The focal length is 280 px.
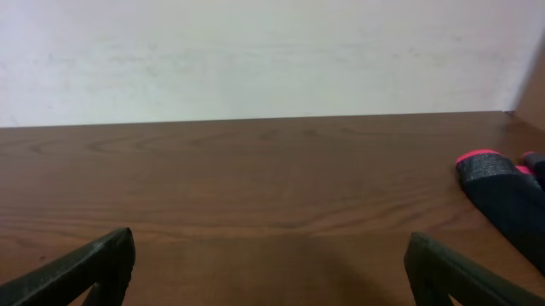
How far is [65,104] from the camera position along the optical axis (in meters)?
0.590

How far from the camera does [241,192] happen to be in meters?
0.394

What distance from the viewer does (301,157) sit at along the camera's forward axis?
47.4 centimetres

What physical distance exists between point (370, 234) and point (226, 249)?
0.545 feet

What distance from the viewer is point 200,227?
33.8 centimetres

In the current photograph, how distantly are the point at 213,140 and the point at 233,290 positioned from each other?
1.050ft

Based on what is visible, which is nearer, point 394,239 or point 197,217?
point 394,239

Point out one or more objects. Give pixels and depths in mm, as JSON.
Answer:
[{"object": "pale wall", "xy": [255, 51], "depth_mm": 544}, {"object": "pink-trimmed cuff", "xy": [481, 160], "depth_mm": 367}]

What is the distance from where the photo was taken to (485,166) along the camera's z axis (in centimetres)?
36.2

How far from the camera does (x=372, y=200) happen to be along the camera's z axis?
14.69 inches

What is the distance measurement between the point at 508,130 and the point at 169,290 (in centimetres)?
65.4

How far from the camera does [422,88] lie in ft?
1.940

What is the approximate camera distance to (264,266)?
0.288 meters

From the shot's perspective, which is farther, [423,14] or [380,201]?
[423,14]

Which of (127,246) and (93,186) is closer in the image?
(127,246)

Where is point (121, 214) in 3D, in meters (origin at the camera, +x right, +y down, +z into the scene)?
(-0.195, 0.082, 0.360)

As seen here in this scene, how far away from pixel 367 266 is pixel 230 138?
1.117ft

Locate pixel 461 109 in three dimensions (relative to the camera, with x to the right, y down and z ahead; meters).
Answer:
(0.433, -0.096, 0.617)
